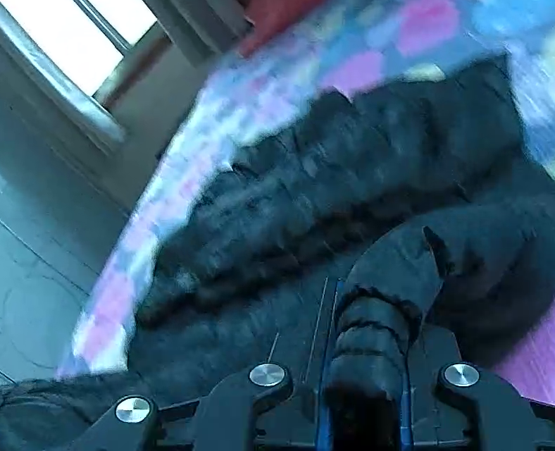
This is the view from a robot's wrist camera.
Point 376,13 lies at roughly 0.8 m from the camera.
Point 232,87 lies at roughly 1.3 m from the camera.
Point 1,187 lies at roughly 2.1 m from the camera.
